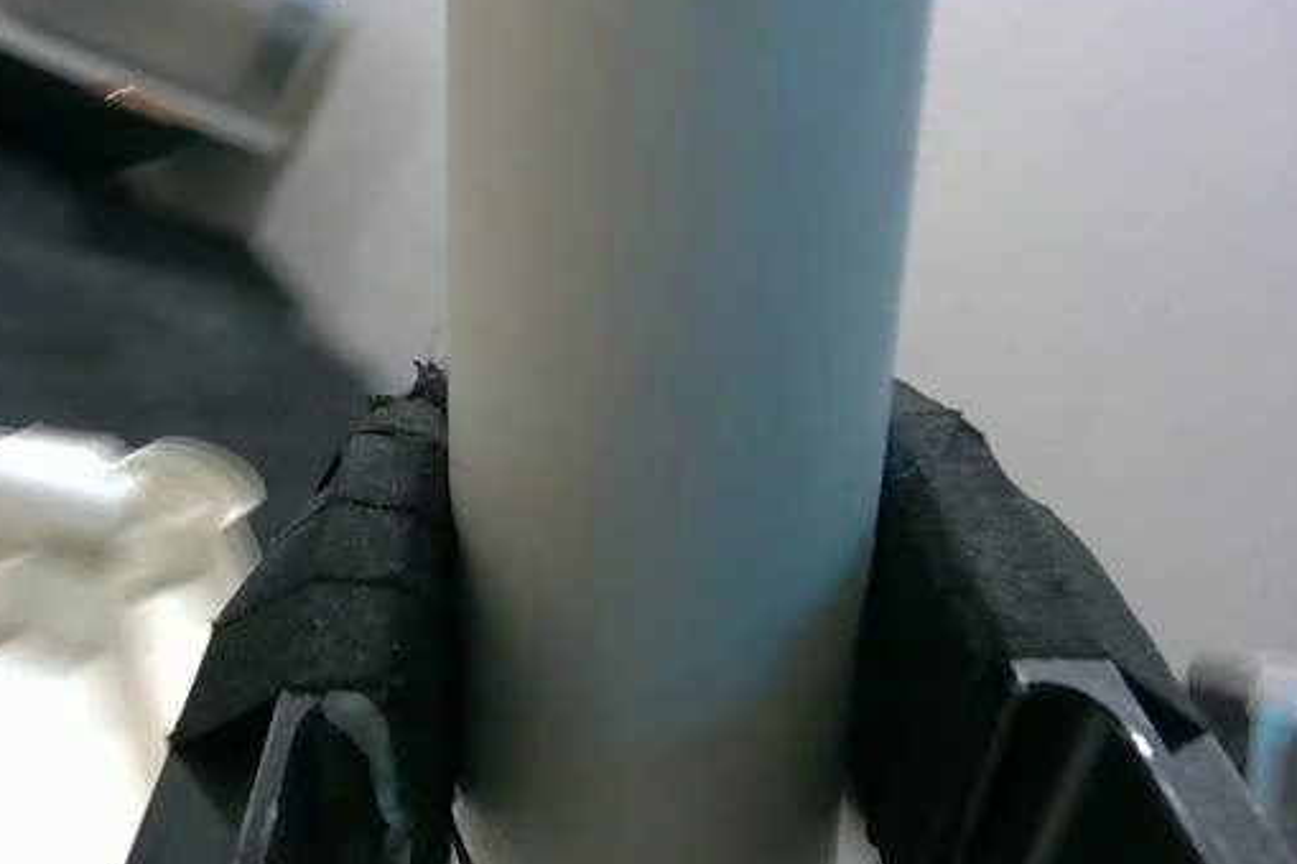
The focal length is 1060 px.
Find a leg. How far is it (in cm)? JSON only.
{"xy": [679, 215], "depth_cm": 6.0}
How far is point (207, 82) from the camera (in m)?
0.925
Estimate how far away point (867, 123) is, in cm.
6.2
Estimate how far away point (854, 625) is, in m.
0.073
